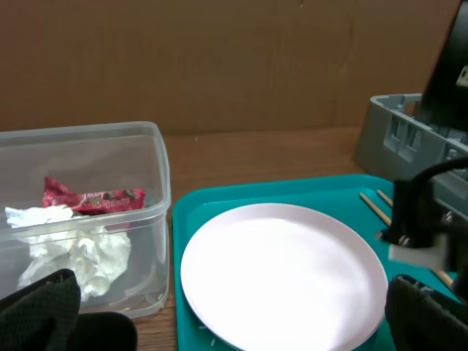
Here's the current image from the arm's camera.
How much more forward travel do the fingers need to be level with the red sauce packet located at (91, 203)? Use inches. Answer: about 8.7 inches
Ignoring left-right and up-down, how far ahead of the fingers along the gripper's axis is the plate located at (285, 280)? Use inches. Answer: about 6.2 inches
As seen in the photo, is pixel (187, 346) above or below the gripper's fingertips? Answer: below
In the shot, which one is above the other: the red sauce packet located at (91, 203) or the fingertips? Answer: the red sauce packet located at (91, 203)
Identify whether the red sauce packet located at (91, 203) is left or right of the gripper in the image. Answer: left
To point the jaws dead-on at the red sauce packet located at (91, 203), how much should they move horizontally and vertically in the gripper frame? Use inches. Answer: left by 6.0 inches, then down by 4.2 inches
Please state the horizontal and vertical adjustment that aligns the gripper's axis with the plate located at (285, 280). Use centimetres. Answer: right by 4.8 centimetres, then down by 15.1 centimetres
